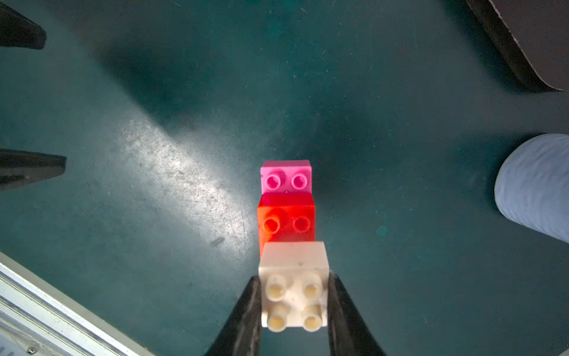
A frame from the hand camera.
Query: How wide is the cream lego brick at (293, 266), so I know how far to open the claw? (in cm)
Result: 2.9cm
